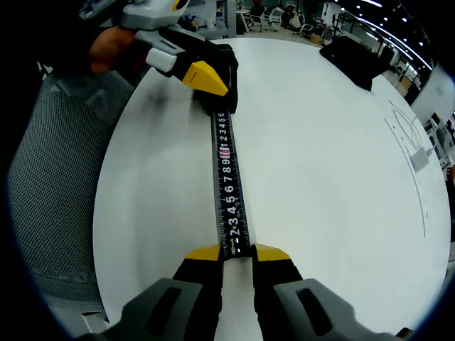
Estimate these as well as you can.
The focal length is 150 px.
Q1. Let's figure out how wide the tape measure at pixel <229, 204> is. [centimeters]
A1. 2.4 centimeters

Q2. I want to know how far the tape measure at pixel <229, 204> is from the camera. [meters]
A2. 0.131 meters

